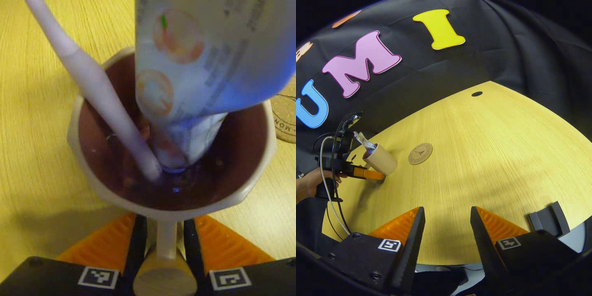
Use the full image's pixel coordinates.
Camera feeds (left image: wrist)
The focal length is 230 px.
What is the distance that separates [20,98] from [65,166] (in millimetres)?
97

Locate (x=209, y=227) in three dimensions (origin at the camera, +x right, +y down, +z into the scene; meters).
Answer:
(0.035, 0.054, 0.121)

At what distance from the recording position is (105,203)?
169mm

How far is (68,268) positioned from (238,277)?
6.7cm

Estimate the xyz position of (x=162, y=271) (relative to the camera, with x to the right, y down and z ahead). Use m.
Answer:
(0.005, 0.060, 0.081)

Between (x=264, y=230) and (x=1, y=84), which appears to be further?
(x=1, y=84)

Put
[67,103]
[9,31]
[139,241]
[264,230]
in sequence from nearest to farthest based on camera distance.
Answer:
[139,241]
[264,230]
[67,103]
[9,31]

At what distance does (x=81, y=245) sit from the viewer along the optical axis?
0.103m

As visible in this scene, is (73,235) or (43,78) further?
(43,78)

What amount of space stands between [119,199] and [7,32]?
0.308 m

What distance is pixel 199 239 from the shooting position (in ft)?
0.358

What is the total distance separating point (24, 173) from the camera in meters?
0.178

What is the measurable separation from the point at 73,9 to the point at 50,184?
244mm

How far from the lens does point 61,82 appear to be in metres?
0.199

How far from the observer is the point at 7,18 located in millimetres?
237

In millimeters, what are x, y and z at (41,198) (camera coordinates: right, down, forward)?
(-90, 52, 172)

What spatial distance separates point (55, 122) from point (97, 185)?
0.418ft

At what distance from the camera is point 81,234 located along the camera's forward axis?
0.163 meters

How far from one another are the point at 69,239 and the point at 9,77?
19.8 centimetres

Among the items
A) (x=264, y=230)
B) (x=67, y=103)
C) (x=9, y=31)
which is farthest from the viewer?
(x=9, y=31)

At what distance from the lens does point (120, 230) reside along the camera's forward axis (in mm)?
122

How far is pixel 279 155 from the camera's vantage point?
170 millimetres

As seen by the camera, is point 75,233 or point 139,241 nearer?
point 139,241
